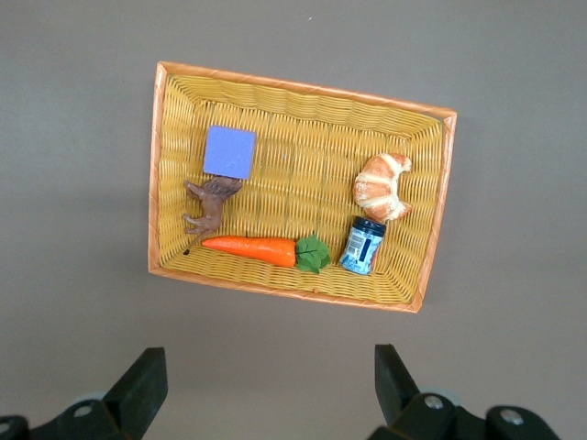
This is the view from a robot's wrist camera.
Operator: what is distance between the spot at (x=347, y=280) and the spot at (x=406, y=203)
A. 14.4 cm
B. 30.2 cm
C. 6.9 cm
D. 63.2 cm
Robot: A
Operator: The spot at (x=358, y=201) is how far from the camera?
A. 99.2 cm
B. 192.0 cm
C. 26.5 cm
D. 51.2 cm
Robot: D
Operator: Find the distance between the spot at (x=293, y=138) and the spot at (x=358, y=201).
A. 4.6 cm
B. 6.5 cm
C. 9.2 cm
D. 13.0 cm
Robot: D
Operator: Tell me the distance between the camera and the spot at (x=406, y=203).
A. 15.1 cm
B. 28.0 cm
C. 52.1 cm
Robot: C
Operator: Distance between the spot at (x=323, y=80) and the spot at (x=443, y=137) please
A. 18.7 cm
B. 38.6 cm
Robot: A
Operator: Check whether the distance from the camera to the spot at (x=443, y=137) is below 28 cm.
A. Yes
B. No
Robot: B
